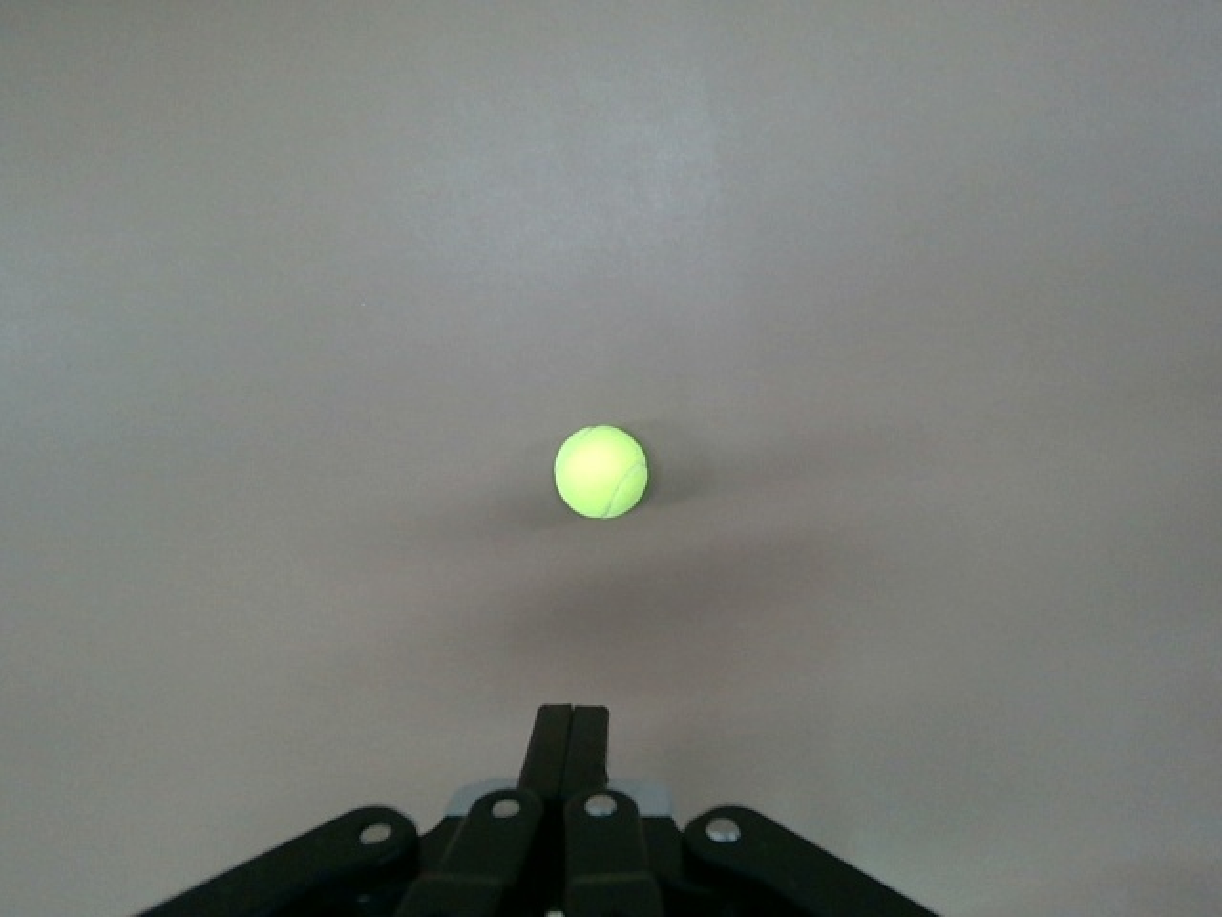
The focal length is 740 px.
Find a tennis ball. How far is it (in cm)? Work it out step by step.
Position in the image: (600, 459)
Endpoints: (554, 472), (646, 472)
Size in the image = 646 − 554 = 92 px
Physical size ≈ 6.4 cm
Depth = focal length × physical size / size in the image = 740 × 6.4 / 92 = 51.5 cm
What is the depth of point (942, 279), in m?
0.518
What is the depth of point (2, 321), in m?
0.540
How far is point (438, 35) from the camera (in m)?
0.490
